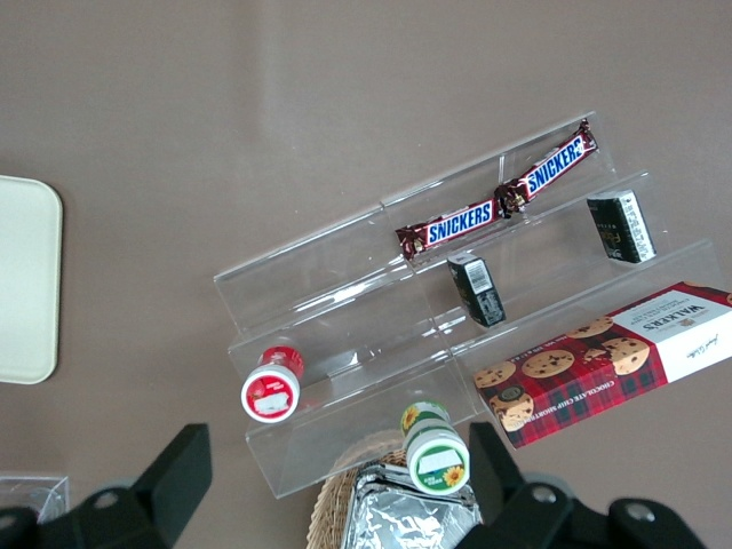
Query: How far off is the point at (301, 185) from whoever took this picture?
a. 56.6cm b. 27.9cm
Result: a. 56.6cm
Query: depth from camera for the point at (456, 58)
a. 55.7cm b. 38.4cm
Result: a. 55.7cm
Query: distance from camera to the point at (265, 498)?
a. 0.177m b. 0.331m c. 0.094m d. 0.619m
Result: d. 0.619m
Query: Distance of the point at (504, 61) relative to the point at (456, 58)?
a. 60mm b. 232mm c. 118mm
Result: a. 60mm
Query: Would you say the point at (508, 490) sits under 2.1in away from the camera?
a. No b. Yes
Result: a. No
